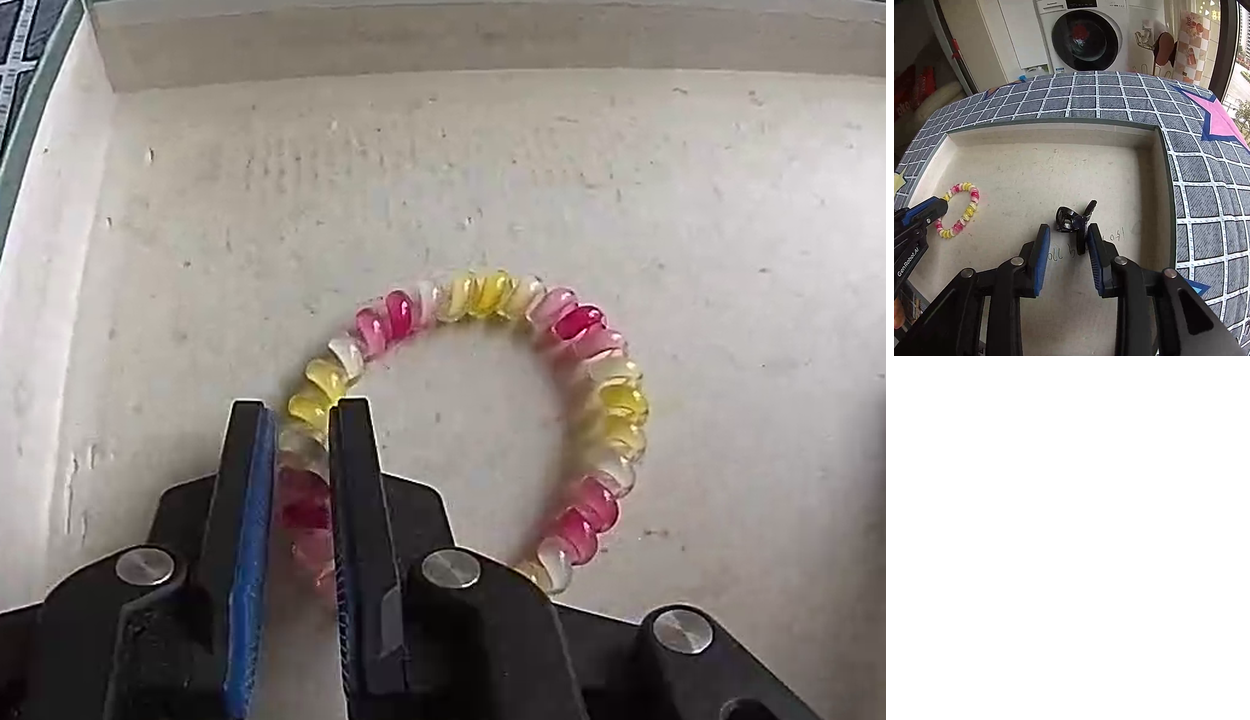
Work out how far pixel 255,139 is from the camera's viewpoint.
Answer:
About 6.5 inches from the camera.
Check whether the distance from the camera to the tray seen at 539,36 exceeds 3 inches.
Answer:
yep
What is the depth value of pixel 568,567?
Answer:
It's 4.9 inches away.
